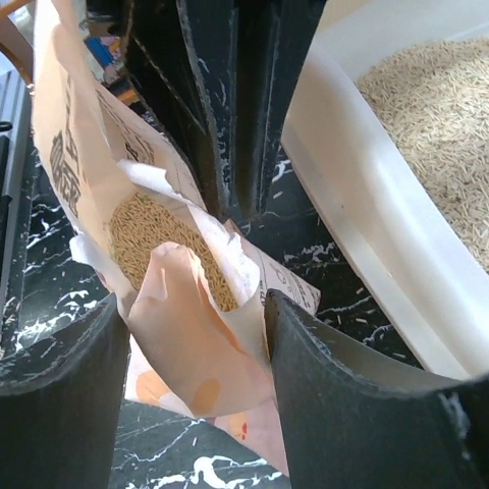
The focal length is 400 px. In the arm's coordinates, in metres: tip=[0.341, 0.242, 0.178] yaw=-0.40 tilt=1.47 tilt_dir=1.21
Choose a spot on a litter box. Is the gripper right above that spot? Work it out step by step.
Litter box: pixel (450, 313)
Where the gripper would land: (199, 300)
Error right in the picture ≈ 0.094 m
Error up in the picture ≈ 0.005 m, ignoring height (the point only appears below the landing spot because of the viewpoint)
Picture right, in the arm's axes = (cos(yaw), sin(yaw)) = (cos(-0.40), sin(-0.40)) = (0.921, -0.389)
Picture up, in the arm's axes = (-sin(yaw), cos(yaw)) = (0.389, 0.921)
Move = error right * picture right + error up * picture up = 0.094 * (0.921, -0.389) + 0.005 * (0.389, 0.921) = (0.089, -0.032) m
New position = tip + move = (0.341, 0.242) + (0.089, -0.032) = (0.430, 0.210) m
Distance to move = sqrt(0.089^2 + (-0.032)^2) = 0.095 m
Lined up (within 0.02 m)? 0.095 >= 0.02, so no
